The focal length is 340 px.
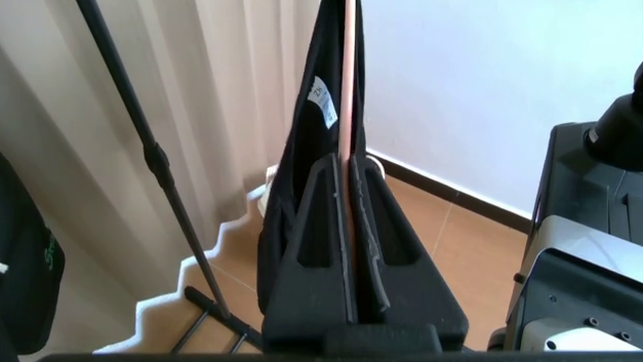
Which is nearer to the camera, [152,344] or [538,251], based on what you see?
[538,251]

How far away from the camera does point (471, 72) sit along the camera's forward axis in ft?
3.945

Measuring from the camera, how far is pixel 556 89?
3.608ft

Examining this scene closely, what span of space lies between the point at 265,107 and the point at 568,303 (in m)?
1.158

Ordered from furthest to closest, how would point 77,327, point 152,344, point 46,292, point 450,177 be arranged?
1. point 450,177
2. point 152,344
3. point 77,327
4. point 46,292

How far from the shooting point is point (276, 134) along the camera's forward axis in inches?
59.06

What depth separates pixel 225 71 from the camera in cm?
102.0

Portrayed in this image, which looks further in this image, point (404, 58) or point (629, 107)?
point (404, 58)

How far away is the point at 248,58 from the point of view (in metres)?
1.087

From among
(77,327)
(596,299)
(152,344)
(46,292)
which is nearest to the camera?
(596,299)

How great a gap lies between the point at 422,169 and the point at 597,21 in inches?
31.79

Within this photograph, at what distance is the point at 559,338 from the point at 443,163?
1.242m

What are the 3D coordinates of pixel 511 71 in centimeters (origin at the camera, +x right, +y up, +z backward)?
(64.1, 37.2, -113.6)

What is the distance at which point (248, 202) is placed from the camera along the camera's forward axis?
1543 mm

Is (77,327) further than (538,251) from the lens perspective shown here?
Yes

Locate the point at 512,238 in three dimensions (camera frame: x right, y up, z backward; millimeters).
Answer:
(840, -254, -1481)

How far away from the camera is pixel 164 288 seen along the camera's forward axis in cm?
122.6

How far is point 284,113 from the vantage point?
4.821ft

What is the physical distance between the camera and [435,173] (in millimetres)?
1556

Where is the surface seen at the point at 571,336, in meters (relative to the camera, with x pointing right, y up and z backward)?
(0.239, -0.149, -0.320)

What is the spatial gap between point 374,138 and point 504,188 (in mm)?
599

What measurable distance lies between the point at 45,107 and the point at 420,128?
1259mm

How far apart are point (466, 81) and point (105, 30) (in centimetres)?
115.9
